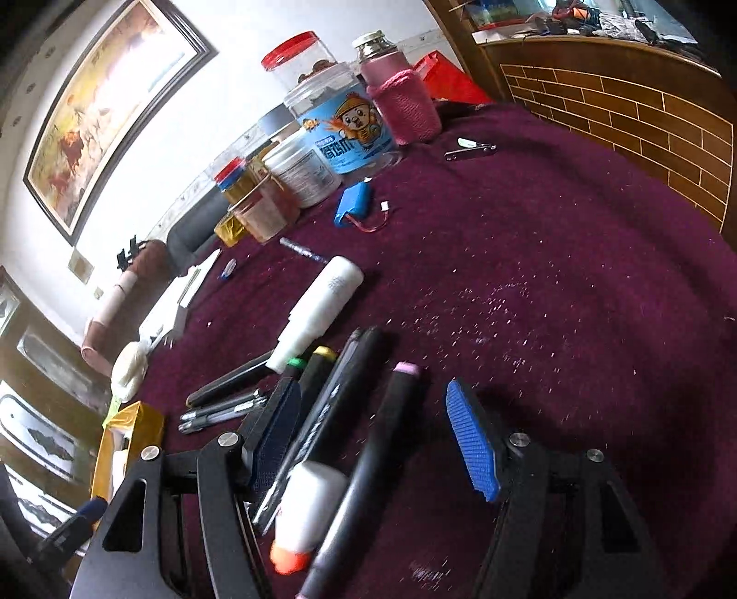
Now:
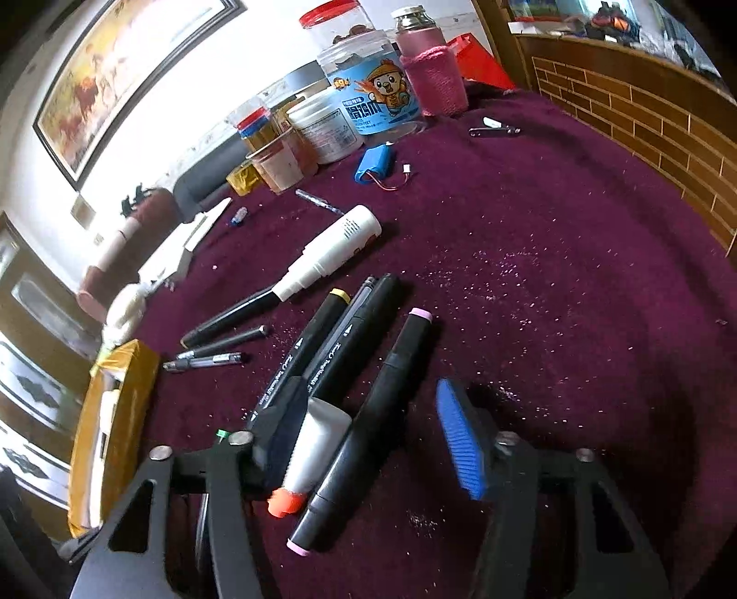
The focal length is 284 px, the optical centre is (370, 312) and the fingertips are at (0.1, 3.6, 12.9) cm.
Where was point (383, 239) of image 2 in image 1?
[367, 287]
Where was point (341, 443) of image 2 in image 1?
[340, 501]
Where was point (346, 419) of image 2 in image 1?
[342, 480]
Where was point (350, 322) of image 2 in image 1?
[338, 381]
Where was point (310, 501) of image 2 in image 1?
[315, 559]
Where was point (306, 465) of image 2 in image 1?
[306, 525]
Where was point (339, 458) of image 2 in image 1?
[339, 514]
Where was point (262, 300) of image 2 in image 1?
[256, 370]
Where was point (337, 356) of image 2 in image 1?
[328, 417]
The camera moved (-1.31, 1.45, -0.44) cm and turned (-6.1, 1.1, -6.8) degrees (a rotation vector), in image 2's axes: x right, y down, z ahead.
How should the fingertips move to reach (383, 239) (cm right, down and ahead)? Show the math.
Match in image 1: (367, 287)
Lens distortion: small
Corrected for the turn = (367, 287) rotated by (6.1, -1.1, 6.8) degrees = (366, 256)
Shift in x = 366 - 383 = -17 px
Pixels from centre = 366 - 370 = -4 px
Depth = (focal length * move right - pixels from centre * move ahead) / shift = (284 * (-1.31) - (-4) * (-0.44)) / (-17) = (-372.04 - 1.76) / (-17) = -373.8 / (-17) = 22.0 cm
Right of the camera ~ 1.1 cm
Down from the camera ~ -5.8 cm
From the fingertips = (right, down, depth) - fingertips = (1.1, -5.8, 22.0) - (0.1, 3.6, 12.9) = (1.0, -9.4, 9.1) cm
Between the fingers? no
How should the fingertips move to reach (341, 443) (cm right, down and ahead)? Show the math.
Match in image 1: (340, 501)
Lens distortion: too large to triangulate
Depth by eye ~ 12.2 cm
Right of the camera ~ -1.3 cm
Down from the camera ~ 6.1 cm
From the fingertips = (right, down, depth) - fingertips = (-1.3, 6.1, 12.2) - (0.1, 3.6, 12.9) = (-1.4, 2.5, -0.7) cm
Between the fingers? no
